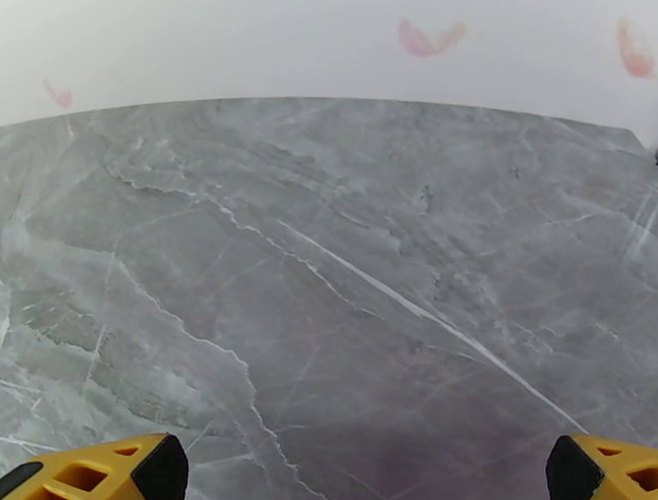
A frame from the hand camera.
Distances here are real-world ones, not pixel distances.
The vector from pixel (380,387) to pixel (602,115) has a length of 0.392 m.
In this photo, of pixel (380,387) and pixel (442,56), the more distant one is pixel (442,56).
Along the camera's viewing axis, pixel (347,485) is 0.170 m out.
